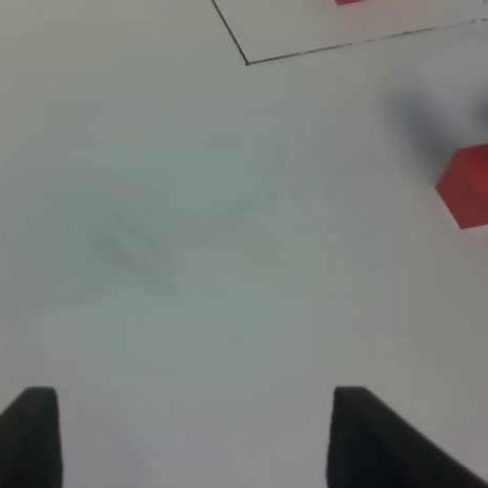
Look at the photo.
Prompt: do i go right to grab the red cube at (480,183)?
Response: Yes.

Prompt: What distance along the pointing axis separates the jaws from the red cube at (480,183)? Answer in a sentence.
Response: For the fingertips to be even with the red cube at (480,183), the arm must advance 0.293 metres.

